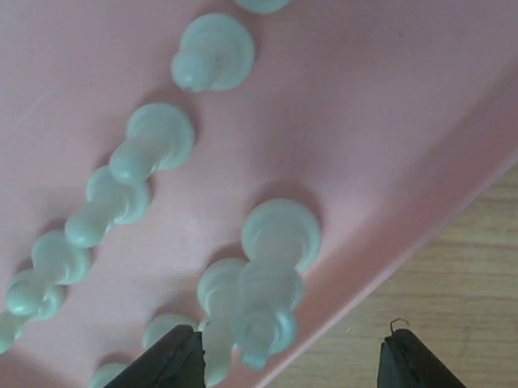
[request] how far the pink tray near [454, 20] from gripper fingers
[centimeters]
[reply] 7.5 centimetres.
[request] What's the distance between the gripper's fingertips and the white pawn near [161, 132]? [centimeters]
[reply] 5.5 centimetres.
